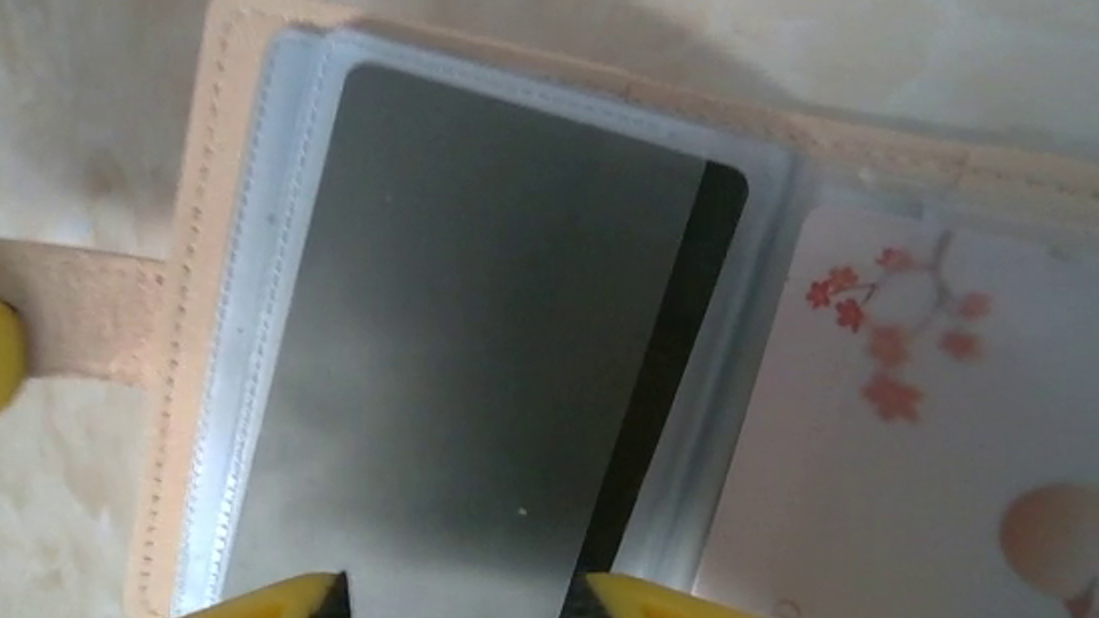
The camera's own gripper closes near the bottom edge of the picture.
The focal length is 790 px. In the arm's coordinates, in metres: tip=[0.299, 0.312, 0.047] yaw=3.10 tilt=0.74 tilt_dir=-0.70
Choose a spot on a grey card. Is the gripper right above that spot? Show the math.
Grey card: at (459, 389)
Going straight down, the gripper lands at: (544, 566)
Gap right in the image ≈ -0.010 m
Gap up in the image ≈ 0.025 m
Image right, in the arm's axes = (cos(yaw), sin(yaw)) = (cos(3.10), sin(3.10)) = (-0.999, 0.042)
Image up, in the arm's axes = (-sin(yaw), cos(yaw)) = (-0.042, -0.999)
Move = gap right × image right + gap up × image up = -0.010 × (-0.999, 0.042) + 0.025 × (-0.042, -0.999) = (0.009, -0.025) m
Target = tip + move = (0.299, 0.312) + (0.009, -0.025) = (0.308, 0.287) m
Distance to move = √(0.009² + (-0.025)²) = 0.027 m
Lined up (within 0.02 m)? 0.027 ≥ 0.02, so no
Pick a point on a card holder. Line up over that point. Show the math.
Card holder: at (195, 267)
Going straight down, the gripper lands at: (544, 566)
Gap right in the image ≈ -0.046 m
Gap up in the image ≈ 0.042 m
Image right, in the arm's axes = (cos(yaw), sin(yaw)) = (cos(3.10), sin(3.10)) = (-0.999, 0.042)
Image up, in the arm's axes = (-sin(yaw), cos(yaw)) = (-0.042, -0.999)
Move = gap right × image right + gap up × image up = -0.046 × (-0.999, 0.042) + 0.042 × (-0.042, -0.999) = (0.044, -0.044) m
Target = tip + move = (0.299, 0.312) + (0.044, -0.044) = (0.343, 0.268) m
Distance to move = √(0.044² + (-0.044)²) = 0.062 m
Lined up already (within 0.02 m)? 0.062 ≥ 0.02, so no
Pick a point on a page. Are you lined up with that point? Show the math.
Page: at (899, 427)
Going straight down, the gripper lands at: (544, 566)
Gap right in the image ≈ 0.042 m
Gap up in the image ≈ 0.022 m
Image right, in the arm's axes = (cos(yaw), sin(yaw)) = (cos(3.10), sin(3.10)) = (-0.999, 0.042)
Image up, in the arm's axes = (-sin(yaw), cos(yaw)) = (-0.042, -0.999)
Move = gap right × image right + gap up × image up = 0.042 × (-0.999, 0.042) + 0.022 × (-0.042, -0.999) = (-0.043, -0.020) m
Target = tip + move = (0.299, 0.312) + (-0.043, -0.020) = (0.256, 0.292) m
Distance to move = √((-0.043)² + (-0.020)²) = 0.047 m
Lined up (within 0.02 m)? 0.047 ≥ 0.02, so no
